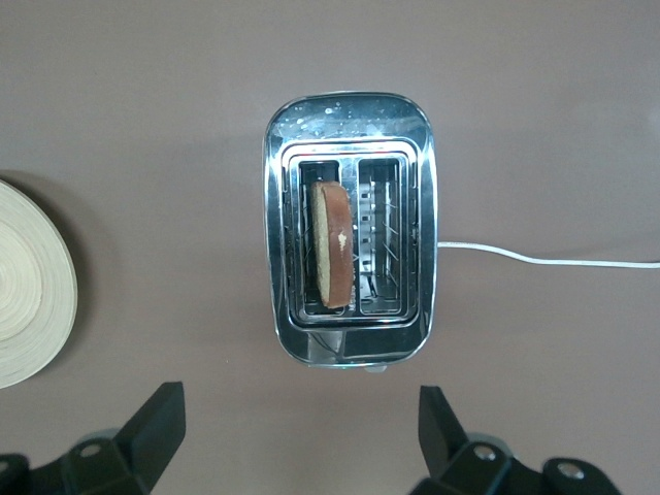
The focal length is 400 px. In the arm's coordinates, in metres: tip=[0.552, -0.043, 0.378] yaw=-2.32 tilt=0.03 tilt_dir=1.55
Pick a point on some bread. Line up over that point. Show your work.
Bread: at (331, 208)
Where the gripper would land: (322, 291)
Error right in the picture ≈ 0.010 m
Error up in the picture ≈ 0.070 m
Picture right, in the arm's axes = (cos(yaw), sin(yaw)) = (cos(-2.32), sin(-2.32)) = (-0.681, -0.732)
Picture up, in the arm's axes = (-sin(yaw), cos(yaw)) = (0.732, -0.681)
Move = error right · picture right + error up · picture up = 0.010 · (-0.681, -0.732) + 0.070 · (0.732, -0.681) = (0.044, -0.055) m
Goal = tip + move = (0.552, -0.043) + (0.044, -0.055) = (0.596, -0.098) m
Distance to move = √(0.044² + (-0.055)²) = 0.070 m
Already lined up (within 0.02 m)? 0.070 ≥ 0.02, so no
